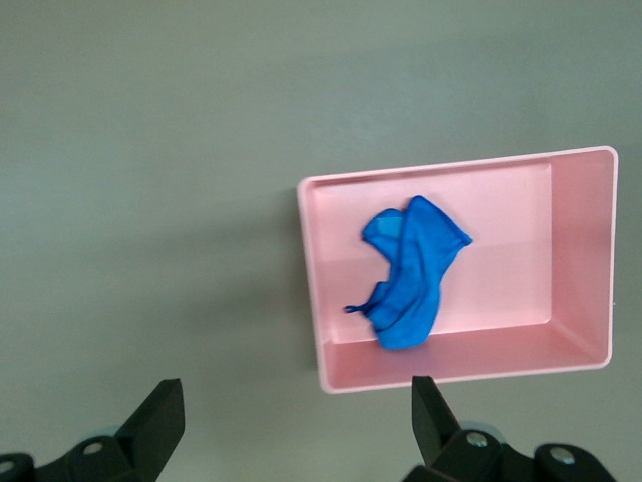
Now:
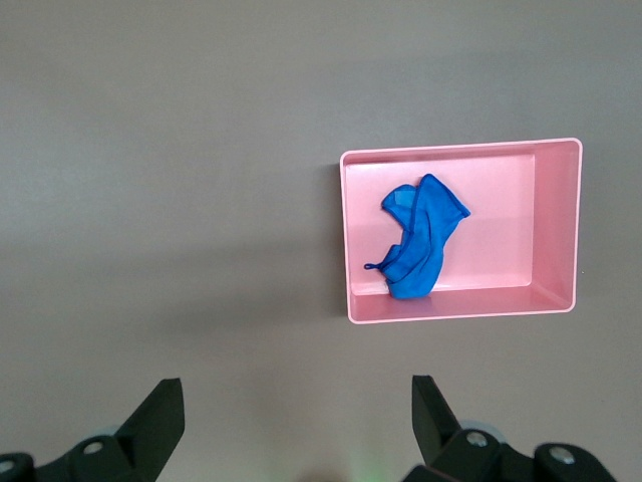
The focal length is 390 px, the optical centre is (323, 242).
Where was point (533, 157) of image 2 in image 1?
[549, 166]
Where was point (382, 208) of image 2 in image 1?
[363, 239]
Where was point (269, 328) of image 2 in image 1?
[234, 387]
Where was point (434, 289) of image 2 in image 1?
[432, 334]
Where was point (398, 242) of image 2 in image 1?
[385, 279]
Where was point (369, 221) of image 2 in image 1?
[347, 254]
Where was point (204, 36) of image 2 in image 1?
[124, 33]
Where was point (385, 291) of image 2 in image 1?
[372, 338]
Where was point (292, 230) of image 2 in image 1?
[253, 270]
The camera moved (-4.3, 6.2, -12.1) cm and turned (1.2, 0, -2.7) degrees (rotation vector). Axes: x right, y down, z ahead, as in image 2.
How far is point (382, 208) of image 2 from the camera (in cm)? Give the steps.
Match in image 1: (363, 239)
Lens distortion: small
With the camera's turn undone = (363, 239) rotated by (-1.2, 0, 2.7) degrees = (363, 249)
Shift in y = 249 - 208 = 41 px
Pixels from centre = 249 - 242 = 7 px
Depth = (focal length * move down - pixels from centre * move ahead) / shift = (390 * 6.2 - 7 * (-12.1)) / 41 = (2418 - (-84.7)) / 41 = 2502.7 / 41 = 61.0 cm
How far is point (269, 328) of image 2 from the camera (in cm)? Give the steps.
Match in image 1: (234, 387)
Lens distortion: small
With the camera's turn undone = (234, 387) rotated by (-1.2, 0, 2.7) degrees = (226, 392)
Shift in y = 392 - 328 = 64 px
Pixels from centre = 392 - 242 = 150 px
Depth = (focal length * move down - pixels from centre * move ahead) / shift = (390 * 6.2 - 150 * (-12.1)) / 64 = (2418 - (-1815)) / 64 = 4233 / 64 = 66.1 cm
